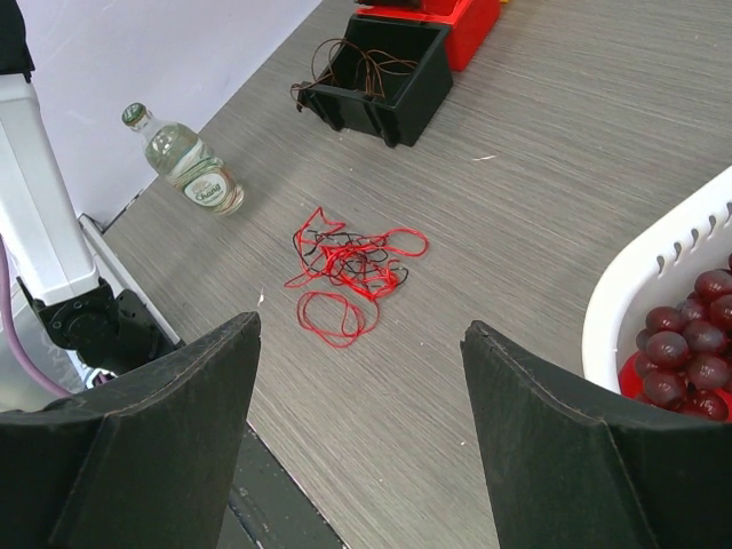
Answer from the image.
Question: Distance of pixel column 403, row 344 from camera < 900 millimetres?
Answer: Yes

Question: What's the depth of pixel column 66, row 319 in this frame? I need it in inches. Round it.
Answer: 16 inches

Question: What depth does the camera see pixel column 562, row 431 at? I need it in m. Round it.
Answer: 0.08 metres

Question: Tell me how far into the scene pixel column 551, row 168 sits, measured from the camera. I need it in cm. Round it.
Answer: 45 centimetres

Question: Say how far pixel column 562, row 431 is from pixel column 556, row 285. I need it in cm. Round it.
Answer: 35 centimetres

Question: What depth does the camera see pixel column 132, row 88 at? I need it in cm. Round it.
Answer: 66 centimetres

